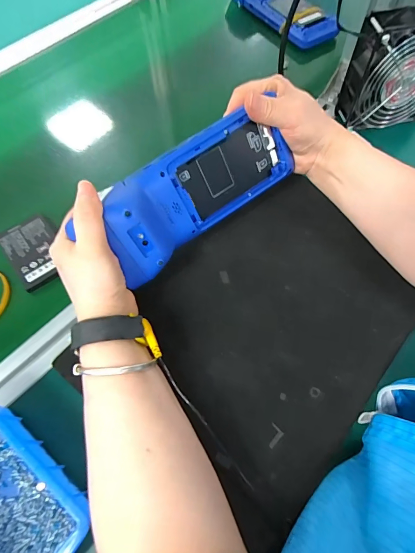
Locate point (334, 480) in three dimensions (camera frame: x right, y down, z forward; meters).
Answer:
(0.091, 0.145, 0.213)

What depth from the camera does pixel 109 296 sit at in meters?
0.27

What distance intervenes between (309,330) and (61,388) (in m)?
0.26

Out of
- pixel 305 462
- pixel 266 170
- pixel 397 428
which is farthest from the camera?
pixel 266 170

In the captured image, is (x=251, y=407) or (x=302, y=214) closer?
(x=251, y=407)

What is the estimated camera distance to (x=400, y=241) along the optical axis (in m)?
0.30

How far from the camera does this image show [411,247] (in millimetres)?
302

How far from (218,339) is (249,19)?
1.902 ft

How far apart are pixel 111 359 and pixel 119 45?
0.64 meters

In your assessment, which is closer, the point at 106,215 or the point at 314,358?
the point at 106,215

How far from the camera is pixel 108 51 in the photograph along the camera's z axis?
0.65 metres

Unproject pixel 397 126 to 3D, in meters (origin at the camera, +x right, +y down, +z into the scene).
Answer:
(0.263, -0.205, 0.461)

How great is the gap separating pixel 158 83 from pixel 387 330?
2.238 feet

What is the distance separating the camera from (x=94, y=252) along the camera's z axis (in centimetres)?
26.1

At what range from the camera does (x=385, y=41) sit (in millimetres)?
361

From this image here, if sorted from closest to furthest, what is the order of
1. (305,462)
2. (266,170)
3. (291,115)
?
(305,462) → (291,115) → (266,170)

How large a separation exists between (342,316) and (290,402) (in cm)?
10.6

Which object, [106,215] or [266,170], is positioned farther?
[266,170]

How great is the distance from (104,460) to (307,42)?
0.63 m

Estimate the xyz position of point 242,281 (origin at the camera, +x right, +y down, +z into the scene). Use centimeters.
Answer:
(3.9, 0.7, 34.8)

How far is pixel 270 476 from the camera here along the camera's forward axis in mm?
253

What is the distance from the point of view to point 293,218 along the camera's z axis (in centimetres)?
37.1

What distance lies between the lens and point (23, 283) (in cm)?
36.3
